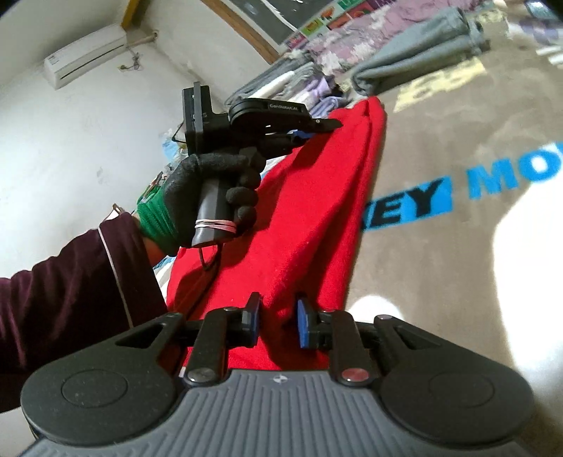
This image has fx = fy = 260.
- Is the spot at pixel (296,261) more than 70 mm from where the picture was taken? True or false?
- true
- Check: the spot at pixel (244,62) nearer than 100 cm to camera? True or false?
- false
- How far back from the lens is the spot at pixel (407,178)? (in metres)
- ~0.169 m
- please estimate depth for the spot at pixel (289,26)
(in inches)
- ~54.0 in
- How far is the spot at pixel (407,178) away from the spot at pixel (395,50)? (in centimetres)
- ~29.3 cm
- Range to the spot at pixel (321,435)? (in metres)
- ~0.037 m
